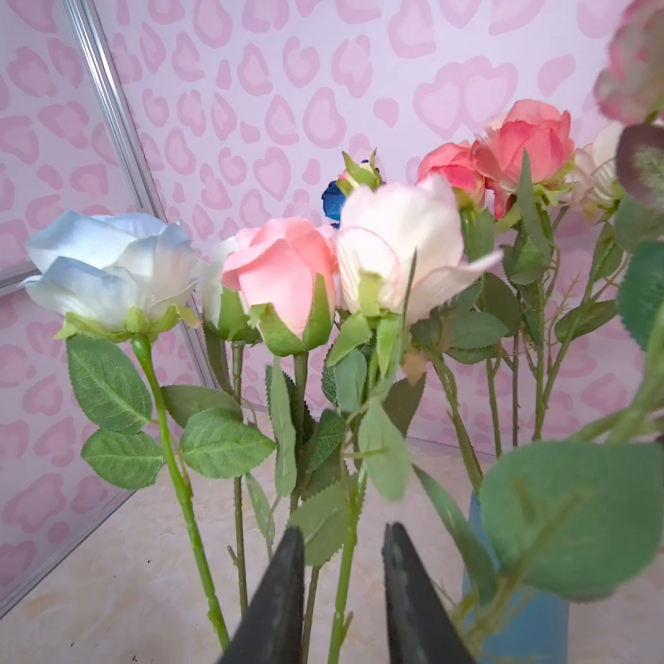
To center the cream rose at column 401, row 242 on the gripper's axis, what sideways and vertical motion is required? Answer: Right 0.025 metres, then up 0.053 metres
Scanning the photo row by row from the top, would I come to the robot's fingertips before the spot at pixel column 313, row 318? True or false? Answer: False
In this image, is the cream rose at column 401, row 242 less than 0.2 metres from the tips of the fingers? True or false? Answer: True
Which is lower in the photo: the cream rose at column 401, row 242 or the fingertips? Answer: The fingertips
